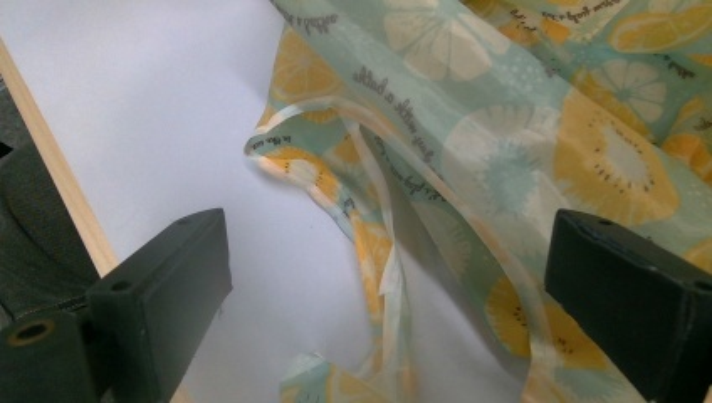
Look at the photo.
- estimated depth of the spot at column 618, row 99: 19 cm
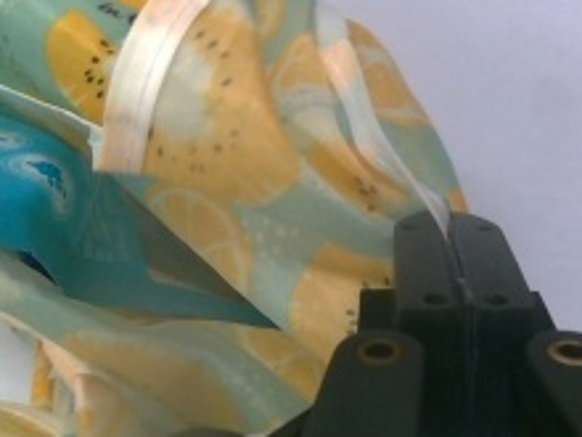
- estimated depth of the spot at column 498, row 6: 34 cm
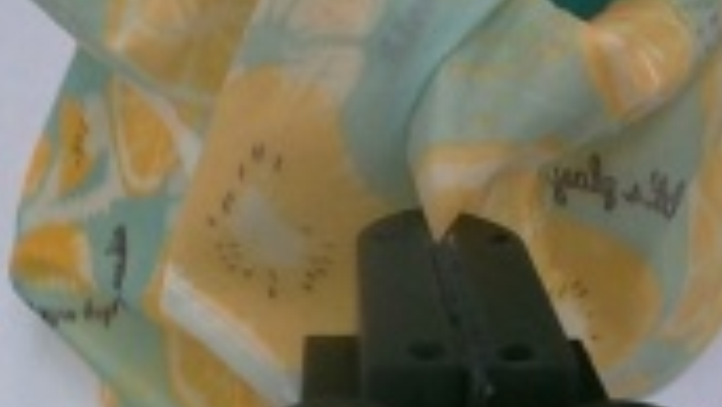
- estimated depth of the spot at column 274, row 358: 15 cm
